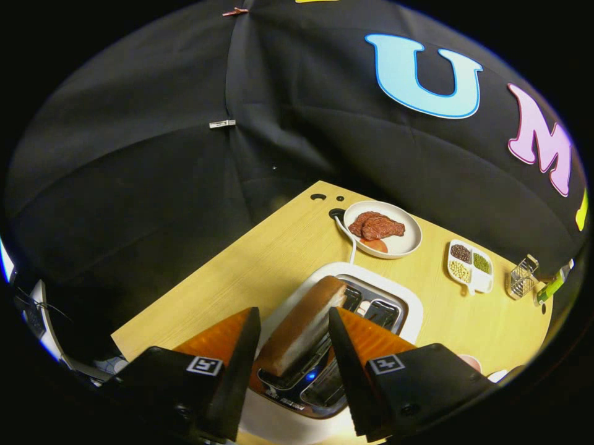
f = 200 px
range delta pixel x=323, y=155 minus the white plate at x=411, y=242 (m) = 0.23
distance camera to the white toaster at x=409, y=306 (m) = 0.15
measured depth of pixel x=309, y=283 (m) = 0.18
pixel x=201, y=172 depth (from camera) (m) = 0.64
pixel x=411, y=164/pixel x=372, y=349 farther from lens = pixel x=411, y=164
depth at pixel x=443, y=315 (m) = 0.27
